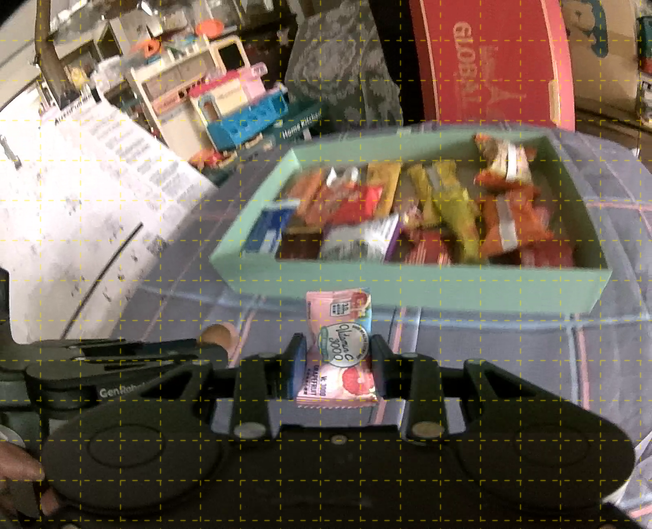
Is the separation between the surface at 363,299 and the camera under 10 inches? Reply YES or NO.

YES

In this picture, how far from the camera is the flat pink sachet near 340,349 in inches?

5.4 inches

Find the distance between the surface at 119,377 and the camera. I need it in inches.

4.3 inches

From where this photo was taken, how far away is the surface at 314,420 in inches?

8.6 inches

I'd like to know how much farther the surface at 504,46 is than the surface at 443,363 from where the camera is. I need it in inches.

7.6 inches

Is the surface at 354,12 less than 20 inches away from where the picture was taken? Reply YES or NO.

NO

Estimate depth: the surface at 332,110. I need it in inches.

40.7 inches

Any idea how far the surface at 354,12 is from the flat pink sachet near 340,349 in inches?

46.1 inches

